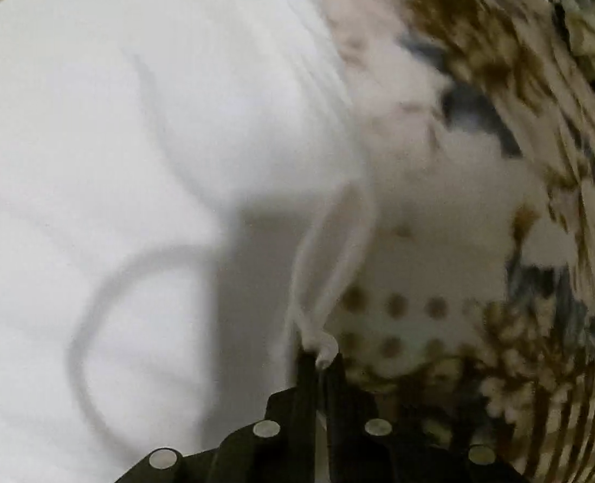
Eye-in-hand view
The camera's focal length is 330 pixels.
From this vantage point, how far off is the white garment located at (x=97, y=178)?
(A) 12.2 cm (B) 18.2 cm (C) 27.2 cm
(A) 12.2 cm
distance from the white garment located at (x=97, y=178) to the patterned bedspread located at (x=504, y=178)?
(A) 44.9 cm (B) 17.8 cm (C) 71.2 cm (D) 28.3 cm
(B) 17.8 cm
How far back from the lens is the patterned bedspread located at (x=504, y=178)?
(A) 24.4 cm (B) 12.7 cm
(B) 12.7 cm
